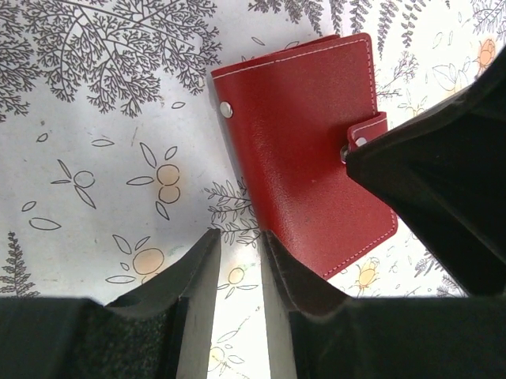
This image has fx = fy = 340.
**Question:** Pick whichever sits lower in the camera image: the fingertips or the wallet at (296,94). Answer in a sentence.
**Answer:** In the camera image, the fingertips appear lower than the wallet at (296,94).

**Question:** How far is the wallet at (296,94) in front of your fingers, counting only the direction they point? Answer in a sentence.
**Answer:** The along-axis distance from the fingertips to the wallet at (296,94) works out to 41 mm.

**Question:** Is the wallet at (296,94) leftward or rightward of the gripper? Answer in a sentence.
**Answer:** To bring the tool in line with the wallet at (296,94), nudge it right.

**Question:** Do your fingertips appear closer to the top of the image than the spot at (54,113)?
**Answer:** No.

